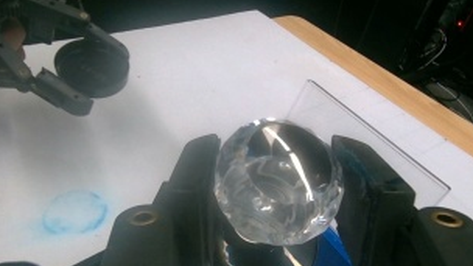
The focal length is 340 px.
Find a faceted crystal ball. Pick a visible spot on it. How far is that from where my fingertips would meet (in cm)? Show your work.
Where the fingertips would meet: pixel (273, 173), depth ~ 11.2 cm
Faceted crystal ball: pixel (277, 170), depth ~ 9.2 cm
Forward = object depth - fingertip depth = 9.2 - 11.2 = -2.0 cm
Right of the fingertips ~ 0.0 cm
Down from the fingertips ~ -0.2 cm
Total distance = sqrt(forward**2 + right**2 + down**2) = sqrt((-2.0)**2 + 0.0**2 + (-0.2)**2) = 2.0 cm
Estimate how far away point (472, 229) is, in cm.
6.6
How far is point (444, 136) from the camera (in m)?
0.432
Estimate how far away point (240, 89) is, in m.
0.429
